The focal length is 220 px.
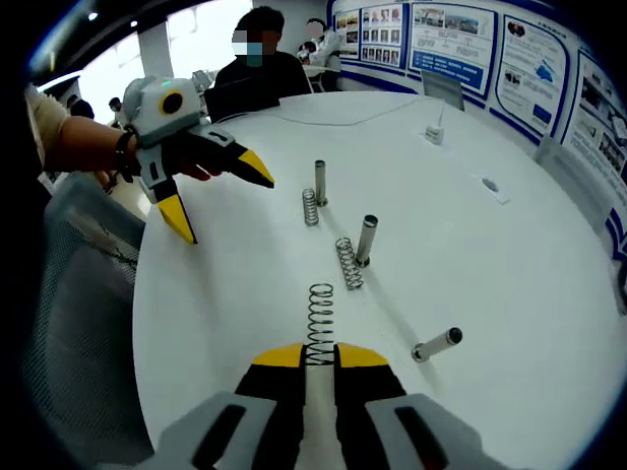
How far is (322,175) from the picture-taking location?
0.752 ft

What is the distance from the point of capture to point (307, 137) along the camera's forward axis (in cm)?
40.1

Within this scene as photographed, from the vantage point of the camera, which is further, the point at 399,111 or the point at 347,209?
the point at 399,111

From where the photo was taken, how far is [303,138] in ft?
1.30

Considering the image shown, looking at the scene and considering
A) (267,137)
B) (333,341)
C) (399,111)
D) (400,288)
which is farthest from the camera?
(399,111)

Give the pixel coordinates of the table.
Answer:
[251,150]

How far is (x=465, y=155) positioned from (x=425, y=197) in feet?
0.82

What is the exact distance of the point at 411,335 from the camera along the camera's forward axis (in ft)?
0.51

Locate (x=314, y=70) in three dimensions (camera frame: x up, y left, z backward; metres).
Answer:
(1.618, 0.006, -1.647)

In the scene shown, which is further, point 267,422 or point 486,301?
point 486,301

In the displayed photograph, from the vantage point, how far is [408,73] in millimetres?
1995

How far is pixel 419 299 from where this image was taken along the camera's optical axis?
0.574 feet

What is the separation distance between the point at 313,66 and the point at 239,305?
2.46 metres

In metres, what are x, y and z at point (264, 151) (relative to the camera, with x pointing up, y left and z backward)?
(0.154, 0.090, -0.368)

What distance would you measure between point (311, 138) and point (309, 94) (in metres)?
0.45

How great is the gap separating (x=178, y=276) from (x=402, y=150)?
1.357ft

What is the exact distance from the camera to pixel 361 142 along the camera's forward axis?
38.0cm

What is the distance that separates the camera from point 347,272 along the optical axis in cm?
19.4
